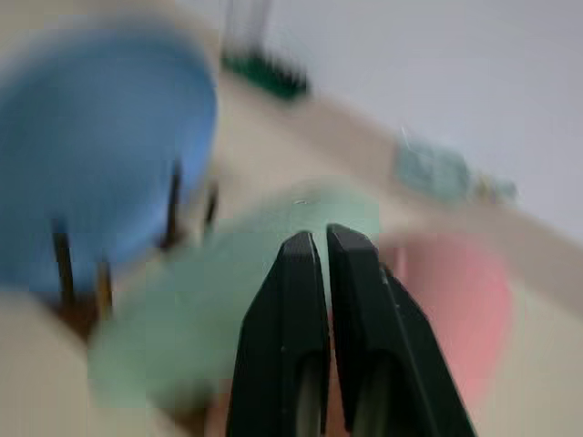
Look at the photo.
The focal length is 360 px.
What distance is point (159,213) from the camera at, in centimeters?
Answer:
32.5
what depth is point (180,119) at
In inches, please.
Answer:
11.8
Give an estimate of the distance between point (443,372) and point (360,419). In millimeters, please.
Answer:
18
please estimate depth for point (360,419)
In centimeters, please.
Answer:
6.5
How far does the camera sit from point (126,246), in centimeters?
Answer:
30.8
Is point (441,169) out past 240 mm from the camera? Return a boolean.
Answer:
true
